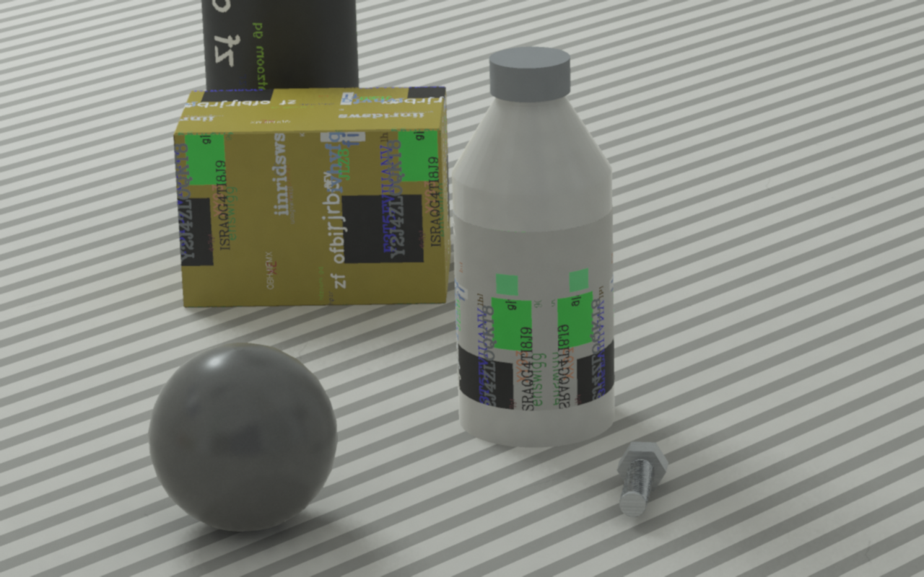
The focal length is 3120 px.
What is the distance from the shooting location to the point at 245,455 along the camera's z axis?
1.068 m

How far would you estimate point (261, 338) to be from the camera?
1.290m

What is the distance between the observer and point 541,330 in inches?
45.51

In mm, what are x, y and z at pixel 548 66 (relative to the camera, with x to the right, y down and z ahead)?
(32, -81, 1139)

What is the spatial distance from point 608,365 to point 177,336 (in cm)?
20.9

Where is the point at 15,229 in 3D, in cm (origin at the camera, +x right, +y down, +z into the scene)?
(-20.5, -2.7, 143.3)

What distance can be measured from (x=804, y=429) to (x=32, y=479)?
0.291 m

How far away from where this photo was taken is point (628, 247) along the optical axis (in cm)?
138.7

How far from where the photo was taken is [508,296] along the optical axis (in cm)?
115.3

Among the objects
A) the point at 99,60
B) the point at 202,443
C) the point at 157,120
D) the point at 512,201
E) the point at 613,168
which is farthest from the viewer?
the point at 99,60

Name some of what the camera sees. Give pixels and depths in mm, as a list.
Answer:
- box (313,197): 1308 mm
- ball (242,437): 1068 mm

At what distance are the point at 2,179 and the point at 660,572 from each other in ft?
1.802

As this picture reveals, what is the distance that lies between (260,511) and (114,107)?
0.576m

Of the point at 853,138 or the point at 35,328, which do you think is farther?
the point at 853,138

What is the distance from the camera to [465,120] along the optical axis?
1579 mm

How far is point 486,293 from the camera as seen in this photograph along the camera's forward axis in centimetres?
115.8

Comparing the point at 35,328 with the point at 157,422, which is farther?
the point at 35,328

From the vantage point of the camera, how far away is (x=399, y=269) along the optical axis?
131.8cm
